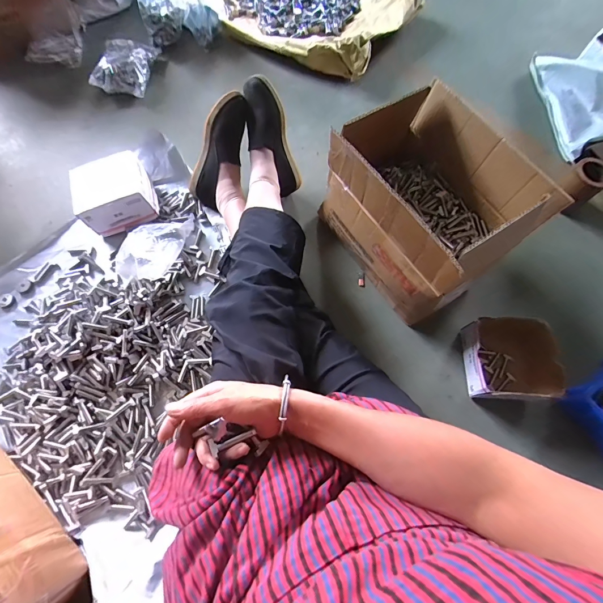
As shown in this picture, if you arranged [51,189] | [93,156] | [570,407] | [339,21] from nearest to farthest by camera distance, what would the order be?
[570,407] < [51,189] < [93,156] < [339,21]

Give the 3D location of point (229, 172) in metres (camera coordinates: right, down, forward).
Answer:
(-0.159, -0.287, 0.728)

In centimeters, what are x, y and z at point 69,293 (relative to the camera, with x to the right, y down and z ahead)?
(-50.0, -1.8, 70.7)

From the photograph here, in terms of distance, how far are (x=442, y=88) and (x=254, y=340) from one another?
567mm

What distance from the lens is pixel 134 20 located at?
105.9cm

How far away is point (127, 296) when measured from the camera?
2.275ft

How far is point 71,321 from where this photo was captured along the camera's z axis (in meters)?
0.65

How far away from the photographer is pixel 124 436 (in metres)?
0.62

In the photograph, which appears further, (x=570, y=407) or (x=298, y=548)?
(x=570, y=407)

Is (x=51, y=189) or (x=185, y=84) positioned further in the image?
(x=185, y=84)

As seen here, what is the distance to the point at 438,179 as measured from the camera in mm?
694

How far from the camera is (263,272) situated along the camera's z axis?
0.50 metres

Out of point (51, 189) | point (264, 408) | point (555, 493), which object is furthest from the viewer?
point (51, 189)

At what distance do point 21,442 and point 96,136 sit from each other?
0.79 metres

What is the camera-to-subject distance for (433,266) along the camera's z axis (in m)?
0.52

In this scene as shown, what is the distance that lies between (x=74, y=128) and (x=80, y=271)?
0.48 m

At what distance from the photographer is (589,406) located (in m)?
0.60

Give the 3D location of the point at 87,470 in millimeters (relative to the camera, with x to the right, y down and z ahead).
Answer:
(-382, 301, 586)

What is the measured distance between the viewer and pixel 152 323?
67.8 centimetres

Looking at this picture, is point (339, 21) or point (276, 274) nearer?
point (276, 274)

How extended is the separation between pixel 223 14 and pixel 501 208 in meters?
1.08

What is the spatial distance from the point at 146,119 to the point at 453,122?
2.645ft

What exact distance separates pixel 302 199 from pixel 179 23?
695 millimetres
